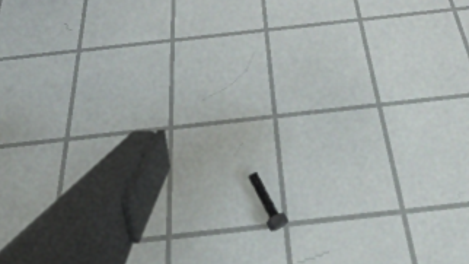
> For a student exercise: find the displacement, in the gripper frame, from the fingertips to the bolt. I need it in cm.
left by 2 / down by 4 / forward by 3
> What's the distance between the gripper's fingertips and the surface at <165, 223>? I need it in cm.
8
